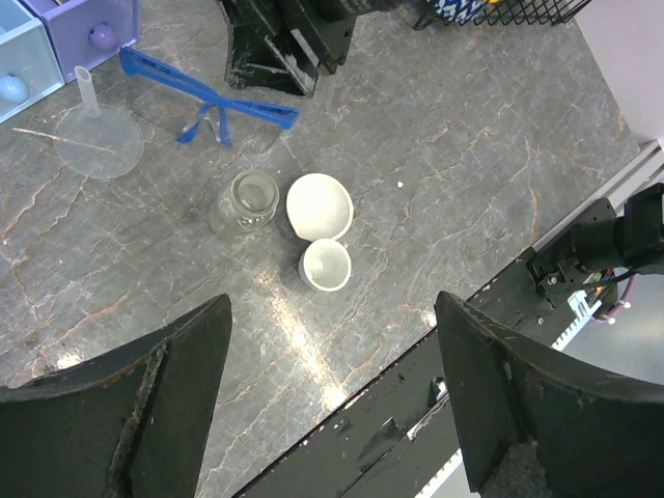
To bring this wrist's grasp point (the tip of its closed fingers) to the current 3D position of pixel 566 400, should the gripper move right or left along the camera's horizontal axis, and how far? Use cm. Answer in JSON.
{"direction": "right", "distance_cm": 3.8}

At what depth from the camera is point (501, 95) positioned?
536 mm

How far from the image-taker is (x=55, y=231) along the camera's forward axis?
0.304 metres

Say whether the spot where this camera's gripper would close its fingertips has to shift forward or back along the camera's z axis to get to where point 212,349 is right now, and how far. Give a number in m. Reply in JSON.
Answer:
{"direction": "back", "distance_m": 0.024}

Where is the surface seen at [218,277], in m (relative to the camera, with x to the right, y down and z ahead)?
(-0.102, 0.023, 0.349)

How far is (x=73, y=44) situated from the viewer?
0.960 feet

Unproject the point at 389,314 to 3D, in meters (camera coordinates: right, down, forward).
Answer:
(0.053, 0.065, 0.412)

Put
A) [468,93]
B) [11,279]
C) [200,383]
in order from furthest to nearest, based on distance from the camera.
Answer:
1. [468,93]
2. [11,279]
3. [200,383]

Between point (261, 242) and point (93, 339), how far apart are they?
6.00 inches

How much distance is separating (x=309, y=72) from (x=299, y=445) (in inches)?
11.83

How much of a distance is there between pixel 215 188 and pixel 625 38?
0.677 m

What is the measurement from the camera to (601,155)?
0.609 m

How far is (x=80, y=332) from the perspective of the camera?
30.1 centimetres

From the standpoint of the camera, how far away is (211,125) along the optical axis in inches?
14.47

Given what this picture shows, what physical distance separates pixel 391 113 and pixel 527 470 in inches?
16.76

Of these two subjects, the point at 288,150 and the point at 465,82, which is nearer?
the point at 288,150

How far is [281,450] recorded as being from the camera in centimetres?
34.7

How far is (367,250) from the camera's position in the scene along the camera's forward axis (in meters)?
0.414

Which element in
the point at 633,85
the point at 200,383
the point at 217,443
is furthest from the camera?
the point at 633,85

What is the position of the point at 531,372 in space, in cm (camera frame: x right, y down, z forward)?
(3.7, 2.3, 7.7)

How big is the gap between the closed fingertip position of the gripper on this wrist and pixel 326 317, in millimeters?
239

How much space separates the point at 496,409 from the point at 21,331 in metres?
0.327

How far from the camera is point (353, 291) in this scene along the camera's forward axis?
1.311 feet

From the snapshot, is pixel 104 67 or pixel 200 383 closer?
pixel 200 383

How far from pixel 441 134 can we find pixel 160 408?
457 millimetres

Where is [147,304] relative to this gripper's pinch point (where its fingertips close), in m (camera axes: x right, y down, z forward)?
(-0.150, 0.025, 0.173)

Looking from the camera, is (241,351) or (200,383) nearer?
(200,383)
